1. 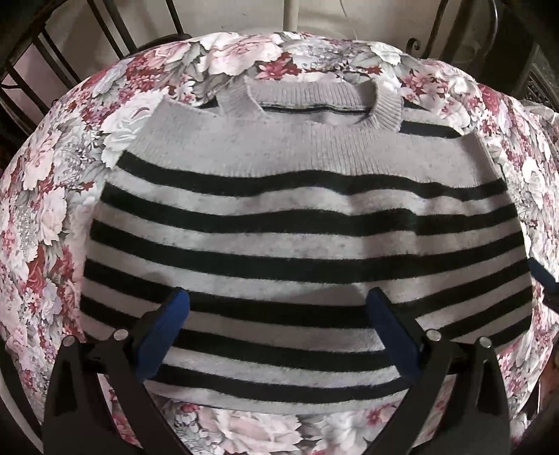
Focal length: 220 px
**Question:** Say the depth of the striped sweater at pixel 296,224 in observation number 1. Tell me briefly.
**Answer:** Looks like 141 millimetres.

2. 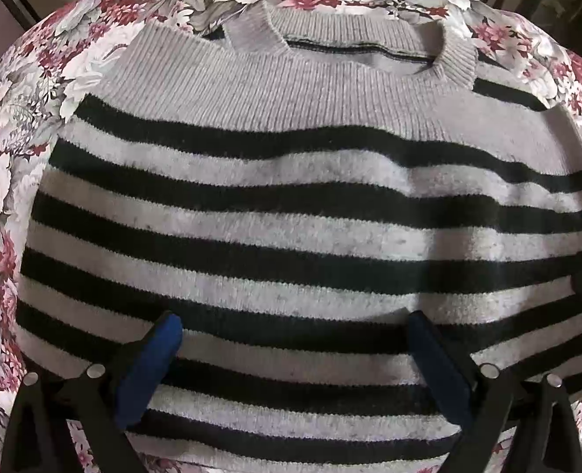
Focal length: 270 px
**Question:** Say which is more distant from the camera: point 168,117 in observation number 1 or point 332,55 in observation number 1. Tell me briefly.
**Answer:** Point 332,55 in observation number 1, I'd say.

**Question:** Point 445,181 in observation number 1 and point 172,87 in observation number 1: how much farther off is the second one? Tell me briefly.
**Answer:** I'd say 34 millimetres.

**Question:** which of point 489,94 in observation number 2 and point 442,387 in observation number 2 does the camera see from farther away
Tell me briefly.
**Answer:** That's point 489,94 in observation number 2.

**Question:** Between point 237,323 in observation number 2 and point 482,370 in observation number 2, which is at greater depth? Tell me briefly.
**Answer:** That's point 237,323 in observation number 2.

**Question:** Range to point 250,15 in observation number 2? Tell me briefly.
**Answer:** Its depth is about 127 millimetres.

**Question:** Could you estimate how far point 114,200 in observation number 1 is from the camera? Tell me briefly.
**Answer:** That's 130 millimetres.

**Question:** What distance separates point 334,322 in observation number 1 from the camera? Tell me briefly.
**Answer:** Maybe 122 millimetres.

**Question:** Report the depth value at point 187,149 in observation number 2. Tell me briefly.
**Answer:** 125 millimetres, roughly.

